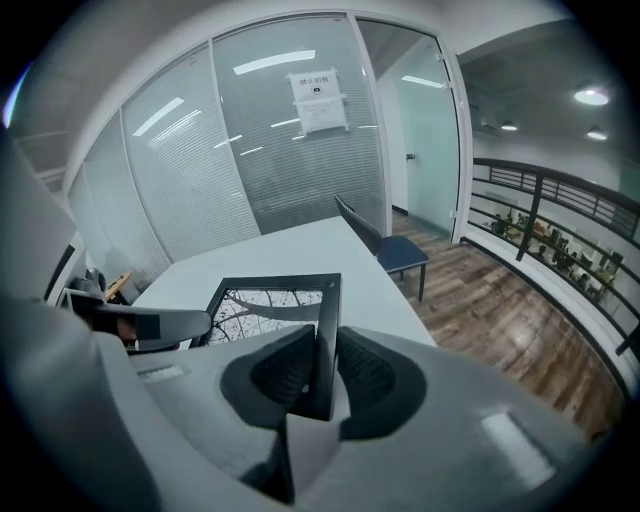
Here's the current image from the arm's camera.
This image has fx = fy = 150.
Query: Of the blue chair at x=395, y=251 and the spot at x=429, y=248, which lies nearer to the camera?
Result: The blue chair at x=395, y=251, by the look of it.
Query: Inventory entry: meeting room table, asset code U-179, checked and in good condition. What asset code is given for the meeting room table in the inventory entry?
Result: The asset code given is U-179.
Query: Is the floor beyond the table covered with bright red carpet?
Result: No, it isn't.
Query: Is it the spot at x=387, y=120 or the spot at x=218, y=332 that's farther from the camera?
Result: The spot at x=387, y=120.
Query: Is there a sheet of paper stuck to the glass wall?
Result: Yes, a white sheet of paper is stuck to the glass.
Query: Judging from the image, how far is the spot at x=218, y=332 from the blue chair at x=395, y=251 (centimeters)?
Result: Roughly 104.9cm in a straight line.
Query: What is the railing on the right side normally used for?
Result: It is normally used to keep people from falling over the edge.
